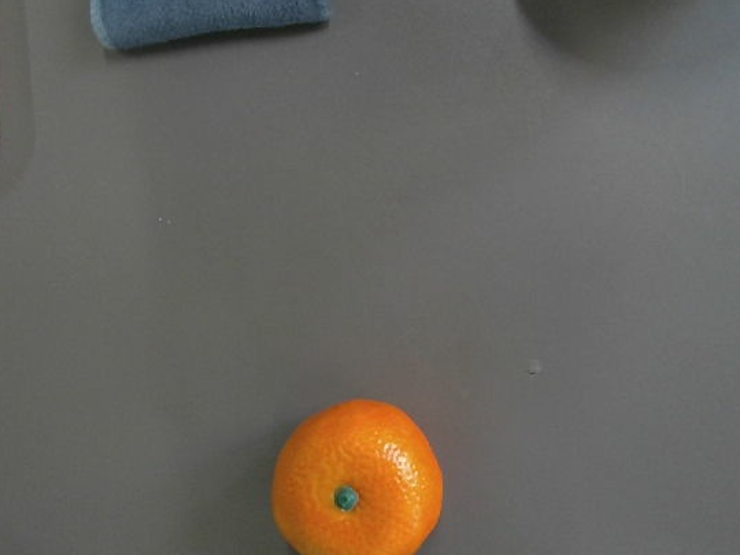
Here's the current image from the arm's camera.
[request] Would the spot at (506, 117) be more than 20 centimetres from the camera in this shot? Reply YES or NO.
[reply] YES
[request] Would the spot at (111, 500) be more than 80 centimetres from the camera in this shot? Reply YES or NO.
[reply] NO
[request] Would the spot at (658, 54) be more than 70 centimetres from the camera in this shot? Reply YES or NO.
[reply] NO
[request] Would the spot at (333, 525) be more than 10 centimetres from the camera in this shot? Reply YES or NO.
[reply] YES
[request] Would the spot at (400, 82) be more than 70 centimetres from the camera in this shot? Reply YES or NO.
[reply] NO
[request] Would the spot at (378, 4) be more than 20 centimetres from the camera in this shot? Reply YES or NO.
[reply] YES
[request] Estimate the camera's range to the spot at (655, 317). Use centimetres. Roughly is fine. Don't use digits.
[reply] twenty-nine centimetres
